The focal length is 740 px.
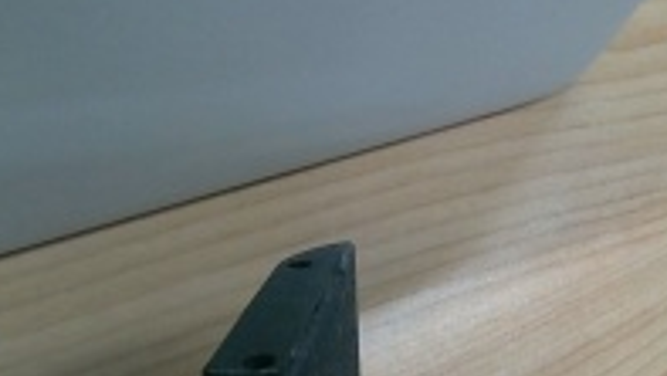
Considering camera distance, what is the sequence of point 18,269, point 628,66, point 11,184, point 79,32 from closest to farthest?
point 79,32
point 11,184
point 18,269
point 628,66

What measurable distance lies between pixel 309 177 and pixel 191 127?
1.76 inches

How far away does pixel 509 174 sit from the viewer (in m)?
0.194

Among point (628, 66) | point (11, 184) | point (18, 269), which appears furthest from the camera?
point (628, 66)

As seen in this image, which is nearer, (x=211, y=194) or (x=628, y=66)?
(x=211, y=194)

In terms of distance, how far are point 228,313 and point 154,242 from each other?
21 millimetres

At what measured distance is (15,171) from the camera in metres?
0.126

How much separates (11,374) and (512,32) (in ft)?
0.396

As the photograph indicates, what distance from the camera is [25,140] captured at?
4.74 inches

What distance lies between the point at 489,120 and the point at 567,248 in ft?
0.143

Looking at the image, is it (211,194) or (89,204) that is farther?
(211,194)

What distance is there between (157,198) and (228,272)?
20mm

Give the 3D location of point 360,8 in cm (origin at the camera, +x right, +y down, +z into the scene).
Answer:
(0.5, -3.0, 13.0)

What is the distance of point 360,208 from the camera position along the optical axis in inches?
6.91

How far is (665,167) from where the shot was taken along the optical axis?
212mm

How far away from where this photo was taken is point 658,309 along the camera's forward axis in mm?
179

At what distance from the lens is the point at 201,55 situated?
122mm

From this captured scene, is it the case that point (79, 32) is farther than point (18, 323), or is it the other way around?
point (18, 323)

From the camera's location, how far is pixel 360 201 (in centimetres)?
17.7

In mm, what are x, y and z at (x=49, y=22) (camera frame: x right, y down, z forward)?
(-35, -20, 102)

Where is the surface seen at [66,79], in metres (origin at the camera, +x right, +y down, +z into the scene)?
(-0.037, -0.015, 0.113)

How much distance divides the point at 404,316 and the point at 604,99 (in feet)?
0.355

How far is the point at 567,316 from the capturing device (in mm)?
171
